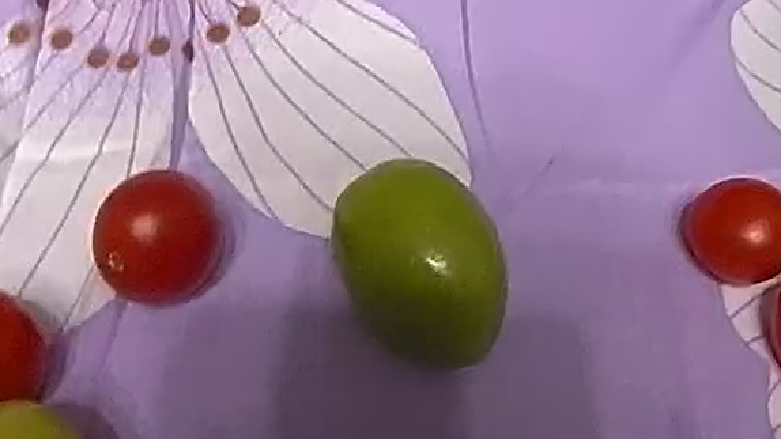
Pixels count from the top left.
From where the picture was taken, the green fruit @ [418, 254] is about 16 centimeters away.
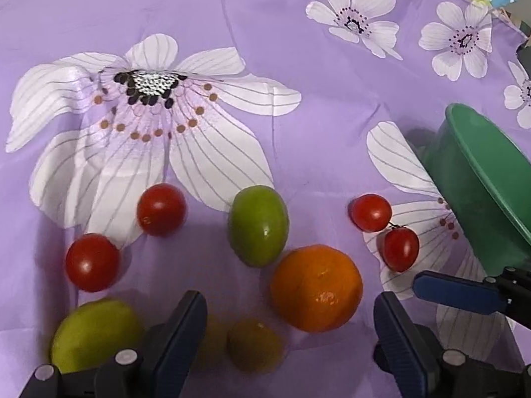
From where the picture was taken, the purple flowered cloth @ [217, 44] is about 29 centimeters away.
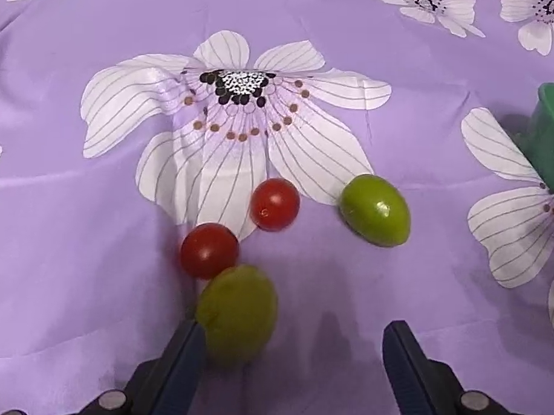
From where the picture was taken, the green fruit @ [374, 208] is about 20 centimeters away.
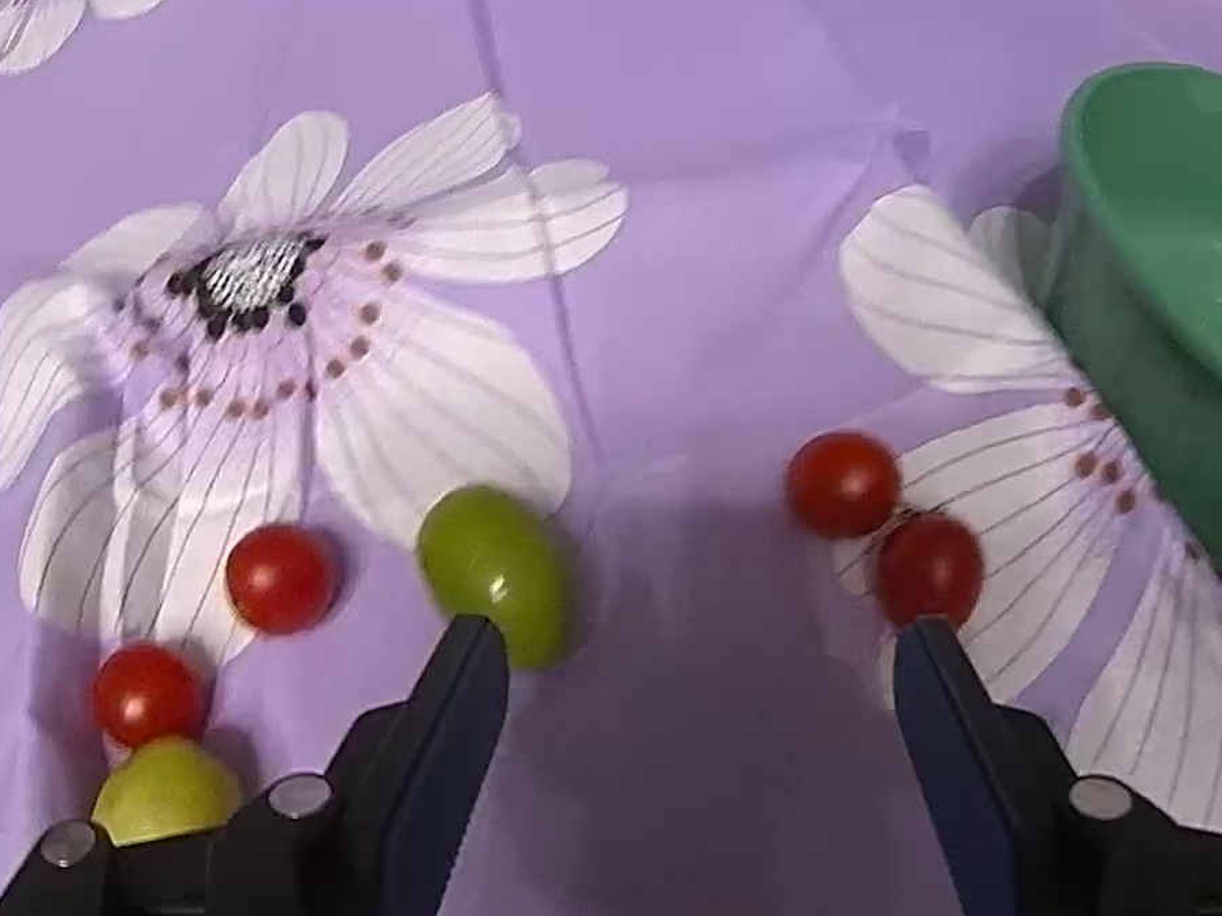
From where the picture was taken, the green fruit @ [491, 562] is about 18 centimeters away.
